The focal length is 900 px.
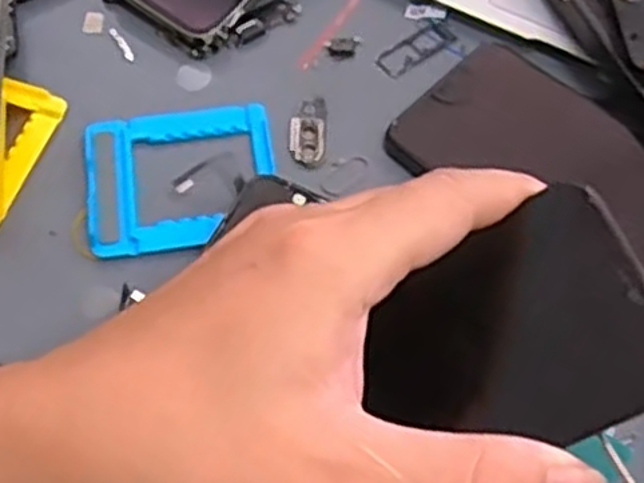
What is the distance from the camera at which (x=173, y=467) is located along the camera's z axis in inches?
8.46

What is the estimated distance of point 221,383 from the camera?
0.219 m

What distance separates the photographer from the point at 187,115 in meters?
0.414

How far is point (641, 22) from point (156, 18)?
0.224m

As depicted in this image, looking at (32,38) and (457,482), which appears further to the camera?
(32,38)

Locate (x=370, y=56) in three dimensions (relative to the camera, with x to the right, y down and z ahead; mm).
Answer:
(23, -89, 434)

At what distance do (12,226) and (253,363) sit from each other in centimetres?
21.3

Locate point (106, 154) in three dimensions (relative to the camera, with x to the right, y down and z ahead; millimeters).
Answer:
(-97, -39, 400)

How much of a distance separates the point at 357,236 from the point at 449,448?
5.7 cm

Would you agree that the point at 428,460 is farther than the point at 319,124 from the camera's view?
No

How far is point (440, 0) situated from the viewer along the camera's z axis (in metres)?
0.447

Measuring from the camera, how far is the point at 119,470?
218 mm

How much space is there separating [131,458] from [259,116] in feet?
0.740

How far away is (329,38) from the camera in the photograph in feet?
1.443

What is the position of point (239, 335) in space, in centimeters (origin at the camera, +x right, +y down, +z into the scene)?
(-2.0, 2.3, 22.3)

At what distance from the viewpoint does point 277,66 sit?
431mm

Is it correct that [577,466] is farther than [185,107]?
No

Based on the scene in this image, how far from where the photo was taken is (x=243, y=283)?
9.07 inches

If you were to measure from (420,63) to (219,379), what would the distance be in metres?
0.255

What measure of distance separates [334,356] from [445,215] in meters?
0.052

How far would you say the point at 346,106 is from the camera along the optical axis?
41.9 cm
